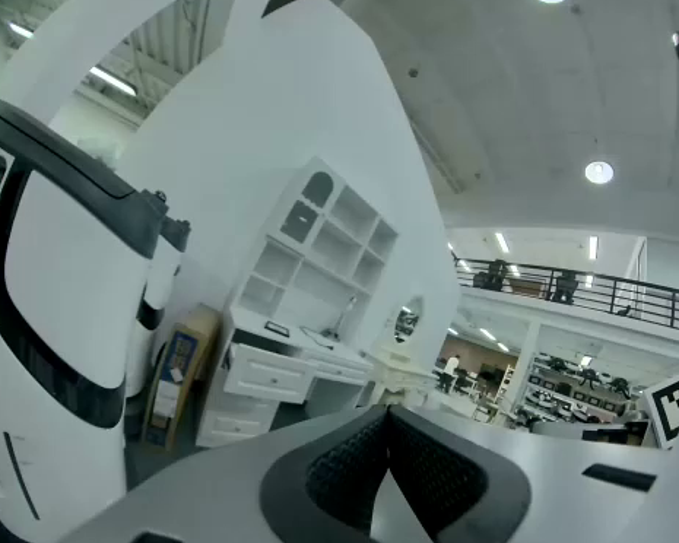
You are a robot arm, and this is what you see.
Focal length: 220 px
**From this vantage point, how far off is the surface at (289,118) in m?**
1.63m

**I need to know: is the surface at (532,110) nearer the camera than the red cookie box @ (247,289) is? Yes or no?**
not found

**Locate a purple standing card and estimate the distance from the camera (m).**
no purple standing card in view

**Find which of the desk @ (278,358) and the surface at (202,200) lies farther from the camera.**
the surface at (202,200)

